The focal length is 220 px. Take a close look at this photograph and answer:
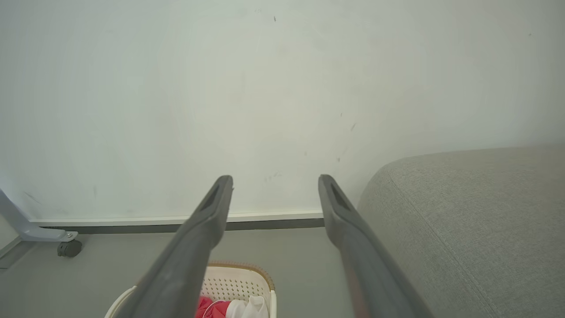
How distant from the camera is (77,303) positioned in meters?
0.527

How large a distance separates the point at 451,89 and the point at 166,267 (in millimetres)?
640

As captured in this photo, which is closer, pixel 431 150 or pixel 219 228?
pixel 219 228

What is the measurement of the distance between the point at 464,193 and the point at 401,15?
1.225ft

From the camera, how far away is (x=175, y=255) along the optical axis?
7.1 centimetres

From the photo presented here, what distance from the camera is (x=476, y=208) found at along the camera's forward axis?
0.850 ft

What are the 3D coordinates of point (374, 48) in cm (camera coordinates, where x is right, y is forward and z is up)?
(19.4, 45.4, 26.9)

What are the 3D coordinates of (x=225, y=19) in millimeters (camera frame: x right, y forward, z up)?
(-119, 435, 318)

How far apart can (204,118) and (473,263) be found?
1.817 feet

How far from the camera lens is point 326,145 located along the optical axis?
56.0 centimetres

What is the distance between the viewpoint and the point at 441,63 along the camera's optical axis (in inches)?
18.26

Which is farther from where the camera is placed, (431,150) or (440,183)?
(431,150)

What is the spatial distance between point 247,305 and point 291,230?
27.8 cm

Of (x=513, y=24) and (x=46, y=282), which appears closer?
(x=513, y=24)

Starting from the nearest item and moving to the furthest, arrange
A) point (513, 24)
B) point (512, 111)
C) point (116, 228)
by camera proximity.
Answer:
point (513, 24), point (512, 111), point (116, 228)

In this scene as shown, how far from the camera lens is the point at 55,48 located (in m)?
0.460

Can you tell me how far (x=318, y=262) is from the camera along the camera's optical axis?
586 mm

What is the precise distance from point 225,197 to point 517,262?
0.888 ft

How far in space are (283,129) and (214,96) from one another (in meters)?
0.181

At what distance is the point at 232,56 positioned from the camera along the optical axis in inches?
18.36

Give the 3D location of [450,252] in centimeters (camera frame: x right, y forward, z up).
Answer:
(18.6, 23.4, -8.6)

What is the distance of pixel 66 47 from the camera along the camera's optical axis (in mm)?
460

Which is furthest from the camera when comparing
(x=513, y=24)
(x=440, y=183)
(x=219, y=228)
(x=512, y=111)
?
(x=512, y=111)
